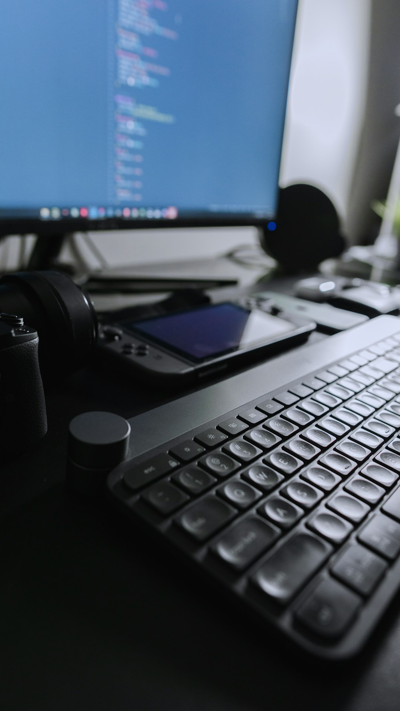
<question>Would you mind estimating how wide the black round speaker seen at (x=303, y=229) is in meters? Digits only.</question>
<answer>0.121</answer>
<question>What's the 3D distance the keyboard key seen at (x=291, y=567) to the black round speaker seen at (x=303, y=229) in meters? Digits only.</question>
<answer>0.589</answer>
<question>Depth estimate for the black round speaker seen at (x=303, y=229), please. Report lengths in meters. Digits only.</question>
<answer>0.769</answer>
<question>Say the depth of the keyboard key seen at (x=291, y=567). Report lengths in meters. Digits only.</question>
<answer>0.253</answer>
